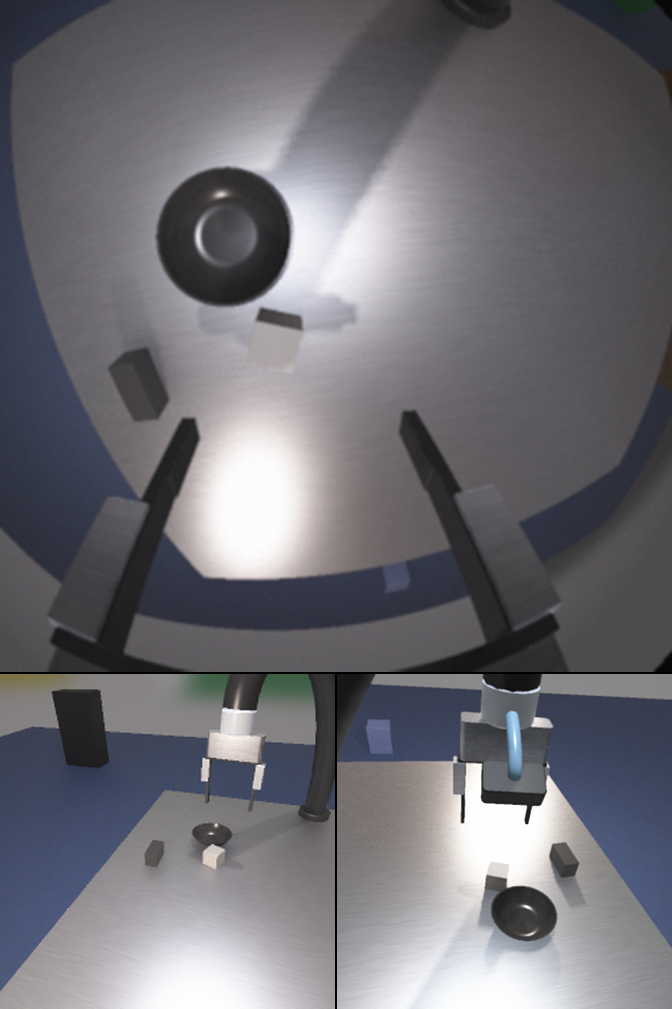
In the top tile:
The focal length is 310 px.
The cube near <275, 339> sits 11.6 centimetres from the gripper's fingertips.
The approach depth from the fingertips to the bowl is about 14.6 centimetres.
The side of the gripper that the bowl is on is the left.
